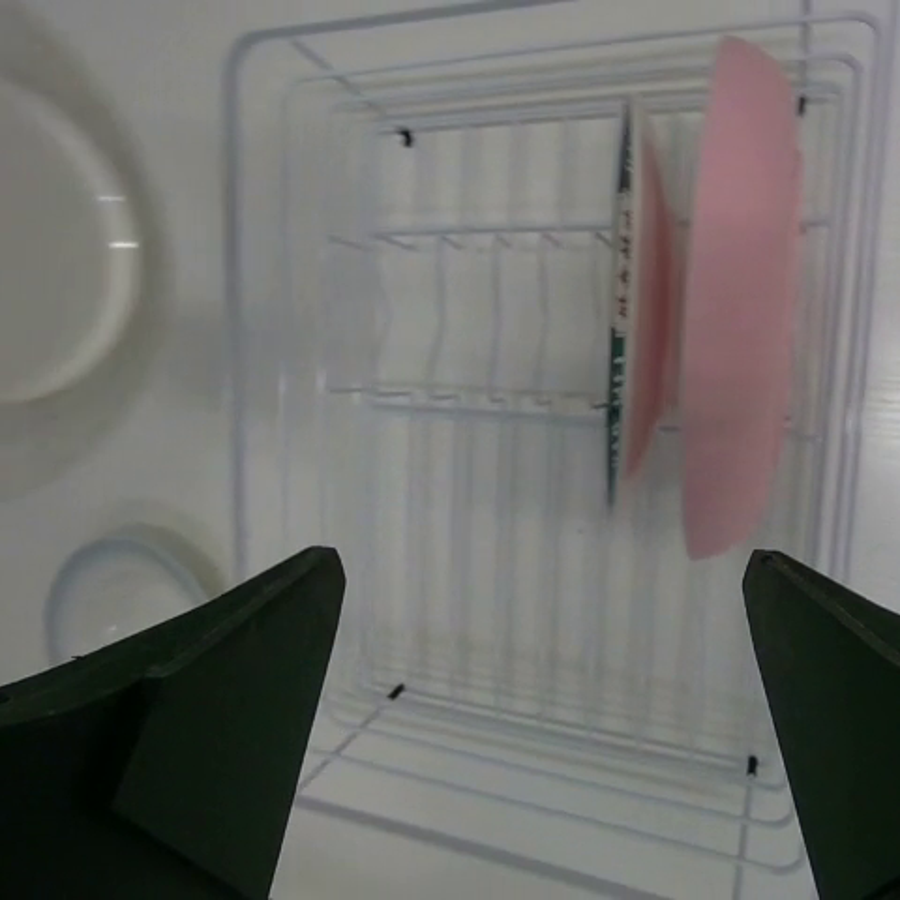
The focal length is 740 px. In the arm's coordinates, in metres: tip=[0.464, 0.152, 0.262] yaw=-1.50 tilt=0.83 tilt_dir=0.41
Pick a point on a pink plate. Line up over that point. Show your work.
Pink plate: at (743, 270)
Where the gripper would land: (717, 457)
Offset right in the picture ≈ 0.032 m
Offset up in the picture ≈ 0.070 m
Picture right, in the arm's axes = (cos(yaw), sin(yaw)) = (cos(-1.50), sin(-1.50)) = (0.071, -0.997)
Picture up, in the arm's axes = (-sin(yaw), cos(yaw)) = (0.997, 0.071)
Move = offset right × picture right + offset up × picture up = 0.032 × (0.071, -0.997) + 0.070 × (0.997, 0.071) = (0.072, -0.027) m
Goal = tip + move = (0.464, 0.152) + (0.072, -0.027) = (0.536, 0.125) m
Distance to move = √(0.072² + (-0.027)²) = 0.077 m
Already lined up (within 0.02 m)? 0.077 ≥ 0.02, so no
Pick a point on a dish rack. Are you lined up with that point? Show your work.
Dish rack: at (539, 664)
Where the gripper would land: (717, 457)
Offset right in the picture ≈ -0.110 m
Offset up in the picture ≈ -0.135 m
Picture right, in the arm's axes = (cos(yaw), sin(yaw)) = (cos(-1.50), sin(-1.50)) = (0.071, -0.997)
Picture up, in the arm's axes = (-sin(yaw), cos(yaw)) = (0.997, 0.071)
Move = offset right × picture right + offset up × picture up = -0.110 × (0.071, -0.997) + (-0.135) × (0.997, 0.071) = (-0.142, 0.100) m
Goal = tip + move = (0.464, 0.152) + (-0.142, 0.100) = (0.322, 0.252) m
Distance to move = √((-0.142)² + 0.100²) = 0.174 m
Lined up (within 0.02 m)? 0.174 ≥ 0.02, so no
